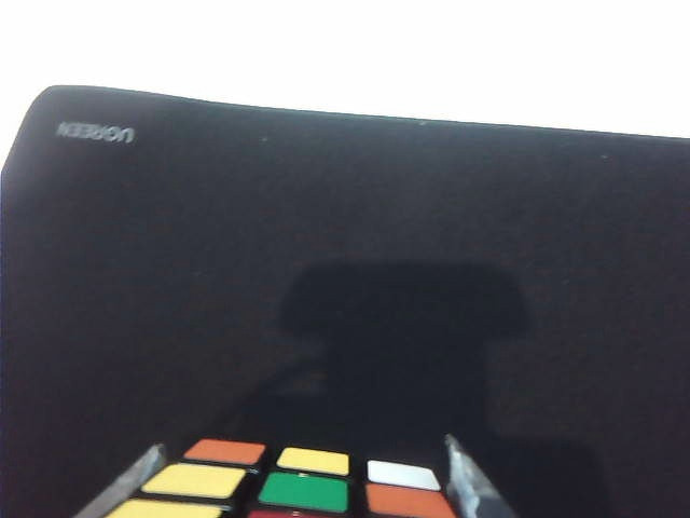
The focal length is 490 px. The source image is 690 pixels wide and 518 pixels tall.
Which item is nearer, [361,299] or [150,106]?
[361,299]

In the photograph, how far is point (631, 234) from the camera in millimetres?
171

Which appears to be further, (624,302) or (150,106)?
(150,106)

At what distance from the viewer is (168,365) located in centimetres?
17.8

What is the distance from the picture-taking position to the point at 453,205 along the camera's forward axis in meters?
0.18

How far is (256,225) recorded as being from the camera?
0.627 feet

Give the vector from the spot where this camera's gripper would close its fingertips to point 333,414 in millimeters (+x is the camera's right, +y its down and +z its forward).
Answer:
(3, 16, 70)

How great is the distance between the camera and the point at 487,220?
0.18 m

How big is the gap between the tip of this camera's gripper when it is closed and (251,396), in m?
0.08

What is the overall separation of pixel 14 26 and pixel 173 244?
6.33 inches

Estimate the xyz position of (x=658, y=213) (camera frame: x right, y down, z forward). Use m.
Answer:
(0.107, -0.016, 0.172)

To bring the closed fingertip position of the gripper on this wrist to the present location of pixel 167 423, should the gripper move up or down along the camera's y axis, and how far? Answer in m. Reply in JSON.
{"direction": "down", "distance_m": 0.021}

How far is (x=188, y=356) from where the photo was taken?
178mm

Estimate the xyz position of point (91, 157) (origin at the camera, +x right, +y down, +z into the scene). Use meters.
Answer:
(-0.112, -0.043, 0.212)

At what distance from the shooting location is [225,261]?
188 millimetres

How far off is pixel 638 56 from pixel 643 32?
0.01m

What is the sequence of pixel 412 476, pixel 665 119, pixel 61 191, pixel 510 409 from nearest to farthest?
pixel 412 476, pixel 510 409, pixel 665 119, pixel 61 191

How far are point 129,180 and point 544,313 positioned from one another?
17.0cm

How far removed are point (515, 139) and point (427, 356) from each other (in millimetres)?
89

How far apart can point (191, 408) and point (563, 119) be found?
0.17 m

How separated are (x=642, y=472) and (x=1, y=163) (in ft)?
0.92

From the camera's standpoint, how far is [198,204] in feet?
0.65

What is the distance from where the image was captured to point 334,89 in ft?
0.69

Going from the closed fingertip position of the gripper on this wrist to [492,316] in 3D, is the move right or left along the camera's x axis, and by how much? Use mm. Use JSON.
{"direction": "right", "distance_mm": 57}

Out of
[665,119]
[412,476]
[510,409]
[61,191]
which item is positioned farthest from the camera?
[61,191]

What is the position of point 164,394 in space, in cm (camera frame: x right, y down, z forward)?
(-6.6, 4.9, 17.5)

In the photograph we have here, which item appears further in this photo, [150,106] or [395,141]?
[150,106]
